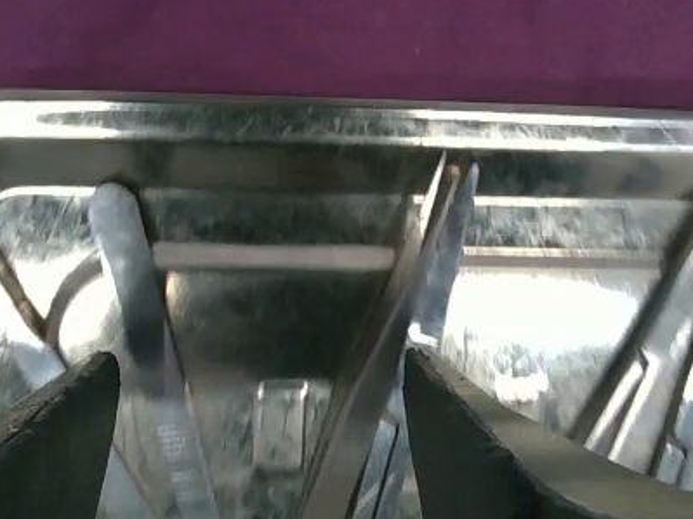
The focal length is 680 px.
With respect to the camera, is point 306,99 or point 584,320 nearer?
point 306,99

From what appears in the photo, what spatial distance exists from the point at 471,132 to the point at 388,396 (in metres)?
0.067

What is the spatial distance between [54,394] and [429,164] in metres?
0.090

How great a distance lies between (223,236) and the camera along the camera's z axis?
153mm

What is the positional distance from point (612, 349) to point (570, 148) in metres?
0.053

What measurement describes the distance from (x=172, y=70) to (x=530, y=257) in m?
0.091

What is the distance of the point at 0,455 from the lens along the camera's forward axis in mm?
87

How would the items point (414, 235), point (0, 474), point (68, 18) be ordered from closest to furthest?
point (0, 474)
point (68, 18)
point (414, 235)

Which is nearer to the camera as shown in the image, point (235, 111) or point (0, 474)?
point (0, 474)

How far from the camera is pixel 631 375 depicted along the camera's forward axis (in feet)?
0.573

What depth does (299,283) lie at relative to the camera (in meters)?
0.158

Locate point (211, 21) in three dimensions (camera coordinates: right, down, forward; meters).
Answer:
(-0.028, -0.049, 0.138)

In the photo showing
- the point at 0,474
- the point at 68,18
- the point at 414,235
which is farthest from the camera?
the point at 414,235

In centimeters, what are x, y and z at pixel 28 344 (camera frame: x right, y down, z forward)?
(-7.5, 2.0, 15.5)

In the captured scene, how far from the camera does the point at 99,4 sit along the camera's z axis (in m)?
0.134

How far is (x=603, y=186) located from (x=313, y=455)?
0.095 m

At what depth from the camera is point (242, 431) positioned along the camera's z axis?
169 millimetres

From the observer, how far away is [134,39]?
0.137 meters

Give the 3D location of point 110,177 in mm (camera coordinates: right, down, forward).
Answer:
(-52, -18, 146)

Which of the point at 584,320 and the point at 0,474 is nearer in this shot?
the point at 0,474

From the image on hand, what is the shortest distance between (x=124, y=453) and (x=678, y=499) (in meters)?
0.133

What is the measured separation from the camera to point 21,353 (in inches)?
6.13

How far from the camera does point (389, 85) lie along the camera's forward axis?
14.6 cm
